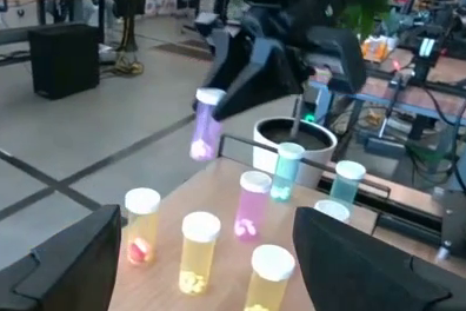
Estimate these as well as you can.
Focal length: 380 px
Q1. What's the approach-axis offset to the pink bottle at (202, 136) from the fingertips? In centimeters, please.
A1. 23.2 cm

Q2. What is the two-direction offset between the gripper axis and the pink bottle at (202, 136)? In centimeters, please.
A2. 0.9 cm to the right; 4.2 cm down

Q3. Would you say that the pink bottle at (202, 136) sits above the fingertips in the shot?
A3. yes

